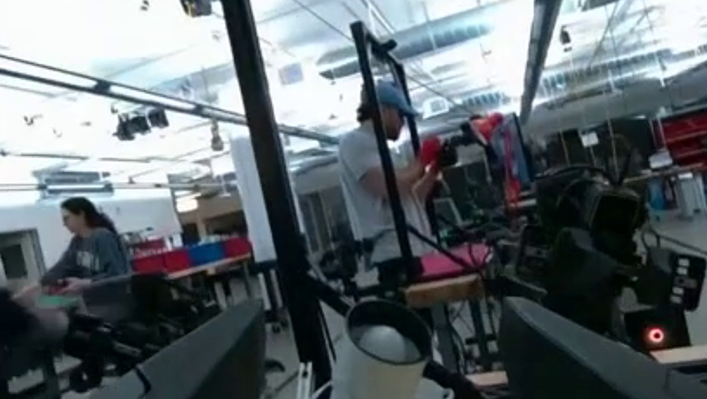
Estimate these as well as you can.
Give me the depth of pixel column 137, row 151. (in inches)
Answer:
Relative to the camera, pixel column 137, row 151 sits at a depth of 225.4 inches.
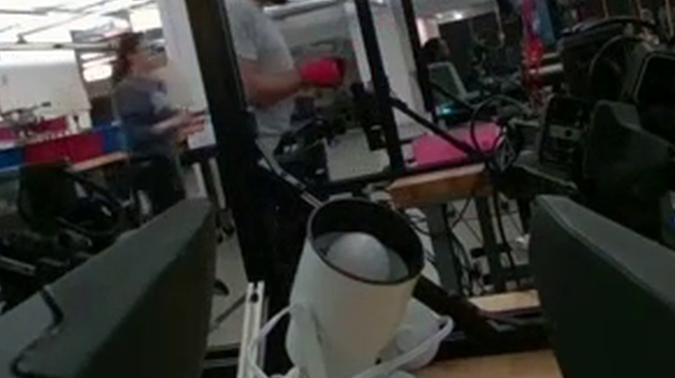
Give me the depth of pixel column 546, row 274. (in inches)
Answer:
Relative to the camera, pixel column 546, row 274 sits at a depth of 4.1 inches.
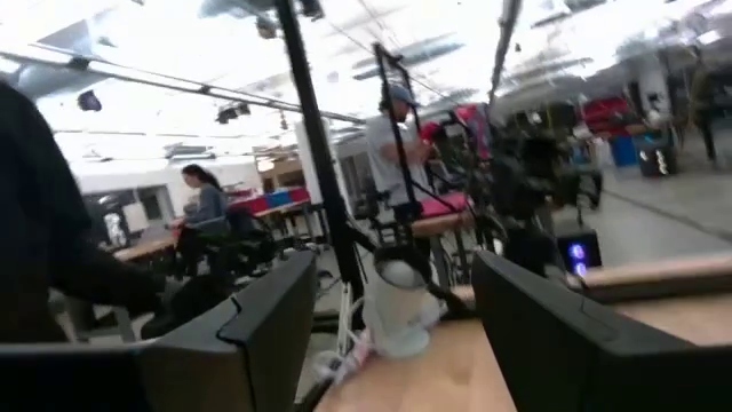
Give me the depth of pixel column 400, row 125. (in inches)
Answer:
Relative to the camera, pixel column 400, row 125 sits at a depth of 93.5 inches.
